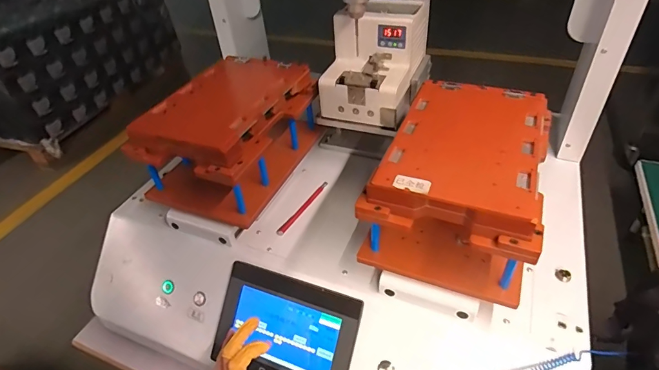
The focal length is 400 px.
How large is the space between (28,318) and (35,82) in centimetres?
100.7

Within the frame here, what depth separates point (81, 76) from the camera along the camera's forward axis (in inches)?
78.15

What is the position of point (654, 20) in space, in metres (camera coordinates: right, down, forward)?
(1.204, -0.608, 1.476)

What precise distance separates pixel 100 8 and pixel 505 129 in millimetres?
2204

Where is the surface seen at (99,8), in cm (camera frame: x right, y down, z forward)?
(-115.1, -88.3, 199.4)

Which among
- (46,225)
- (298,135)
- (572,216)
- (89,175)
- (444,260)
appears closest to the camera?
(444,260)

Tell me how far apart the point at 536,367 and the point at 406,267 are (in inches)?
6.88

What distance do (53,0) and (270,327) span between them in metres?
2.331

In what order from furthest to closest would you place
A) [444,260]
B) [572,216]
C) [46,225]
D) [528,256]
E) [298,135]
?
[46,225] > [298,135] > [572,216] > [444,260] > [528,256]

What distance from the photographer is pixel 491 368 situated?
0.462 meters

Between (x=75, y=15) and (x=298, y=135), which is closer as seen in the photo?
(x=298, y=135)

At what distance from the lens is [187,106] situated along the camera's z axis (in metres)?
0.599

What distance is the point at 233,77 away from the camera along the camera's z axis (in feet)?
2.249

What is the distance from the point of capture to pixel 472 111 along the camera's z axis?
0.517 metres

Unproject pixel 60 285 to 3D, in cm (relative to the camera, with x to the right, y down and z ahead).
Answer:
(-106.4, 40.0, 157.7)

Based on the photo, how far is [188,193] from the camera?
0.615m

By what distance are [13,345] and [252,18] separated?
4.889ft

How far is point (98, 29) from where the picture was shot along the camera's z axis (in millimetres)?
2022

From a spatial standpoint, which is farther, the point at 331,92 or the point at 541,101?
the point at 331,92

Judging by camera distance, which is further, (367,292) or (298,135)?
(298,135)

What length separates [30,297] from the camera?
153.3 cm

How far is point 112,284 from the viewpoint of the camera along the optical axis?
0.661 metres

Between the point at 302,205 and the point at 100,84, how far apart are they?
197.3 centimetres
